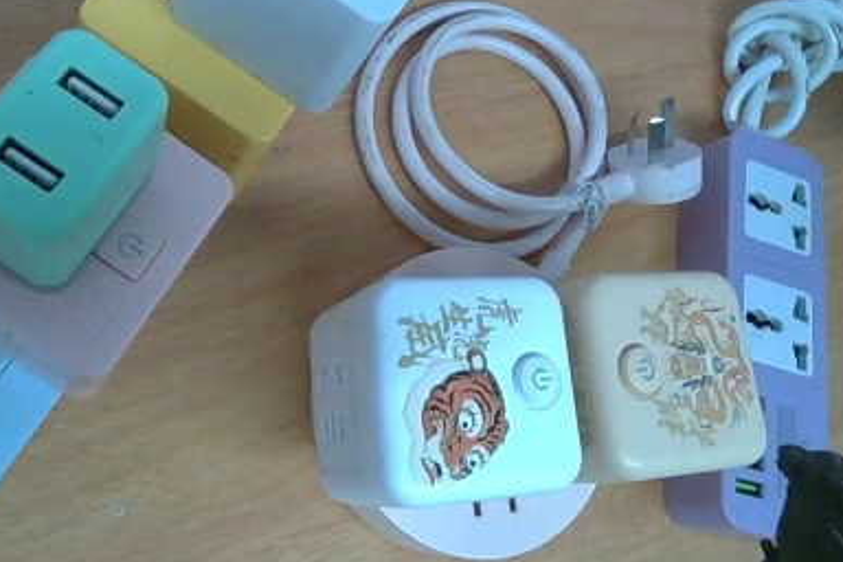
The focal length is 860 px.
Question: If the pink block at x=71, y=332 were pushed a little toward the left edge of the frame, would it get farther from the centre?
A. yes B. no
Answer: A

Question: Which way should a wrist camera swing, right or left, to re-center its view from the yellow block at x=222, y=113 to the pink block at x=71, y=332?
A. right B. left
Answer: B

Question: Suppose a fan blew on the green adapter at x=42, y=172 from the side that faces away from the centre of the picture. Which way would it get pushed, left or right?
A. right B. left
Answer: A

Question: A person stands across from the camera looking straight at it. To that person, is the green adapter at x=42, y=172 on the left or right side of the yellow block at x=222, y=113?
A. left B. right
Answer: B

